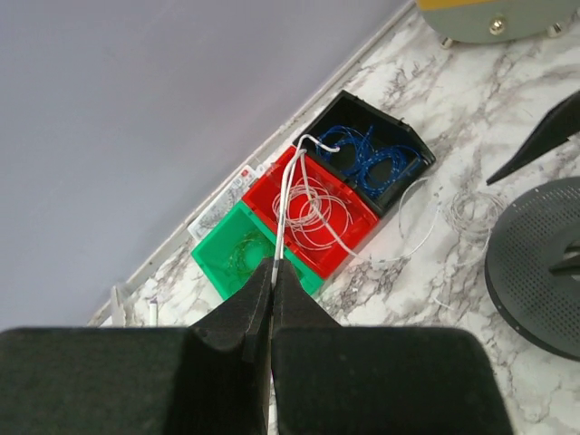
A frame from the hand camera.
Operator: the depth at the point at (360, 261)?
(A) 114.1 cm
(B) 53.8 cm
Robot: B
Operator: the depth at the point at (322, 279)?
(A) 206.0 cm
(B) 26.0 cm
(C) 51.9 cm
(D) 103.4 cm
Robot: C
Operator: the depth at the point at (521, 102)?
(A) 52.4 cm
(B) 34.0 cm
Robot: A
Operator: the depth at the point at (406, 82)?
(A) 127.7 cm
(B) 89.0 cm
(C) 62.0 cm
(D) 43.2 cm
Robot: C
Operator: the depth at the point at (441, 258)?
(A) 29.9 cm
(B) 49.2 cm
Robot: B
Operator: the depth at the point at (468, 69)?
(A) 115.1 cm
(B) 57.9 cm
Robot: B
